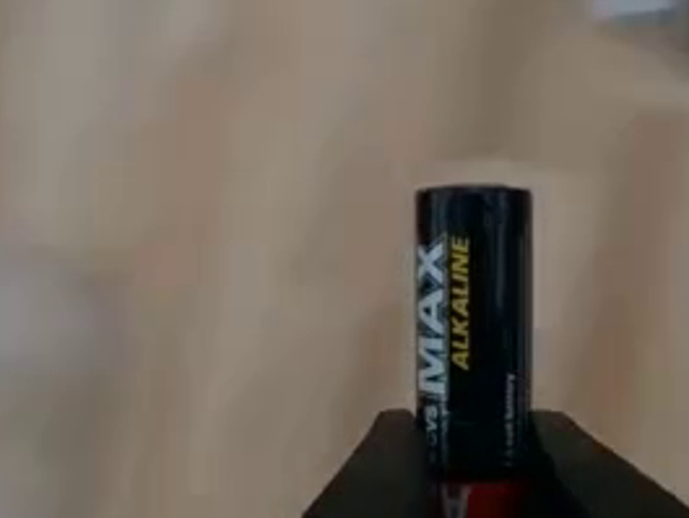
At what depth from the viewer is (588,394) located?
0.246m

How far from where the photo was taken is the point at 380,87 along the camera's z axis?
0.276 metres

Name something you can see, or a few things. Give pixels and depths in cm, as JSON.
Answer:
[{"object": "red-and-black battery", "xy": [477, 402], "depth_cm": 9.1}]

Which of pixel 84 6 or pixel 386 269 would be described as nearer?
pixel 386 269

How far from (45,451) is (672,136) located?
233 millimetres

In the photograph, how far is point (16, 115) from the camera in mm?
317

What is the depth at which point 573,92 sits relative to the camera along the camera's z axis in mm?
257

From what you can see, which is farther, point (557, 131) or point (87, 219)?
point (87, 219)

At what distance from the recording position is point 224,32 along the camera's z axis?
0.967ft

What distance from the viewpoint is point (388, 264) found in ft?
0.881

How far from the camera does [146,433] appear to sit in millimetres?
288

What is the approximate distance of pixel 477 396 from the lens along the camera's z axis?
91 mm

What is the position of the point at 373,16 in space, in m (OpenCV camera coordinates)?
(0.010, -0.079, 0.279)

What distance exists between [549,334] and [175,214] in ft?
0.435

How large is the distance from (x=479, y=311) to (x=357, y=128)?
0.630 feet

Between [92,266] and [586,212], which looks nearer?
[586,212]

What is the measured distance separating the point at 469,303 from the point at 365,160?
18.8 cm

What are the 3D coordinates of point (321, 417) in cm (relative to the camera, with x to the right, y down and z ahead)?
(-0.7, 5.1, 27.0)
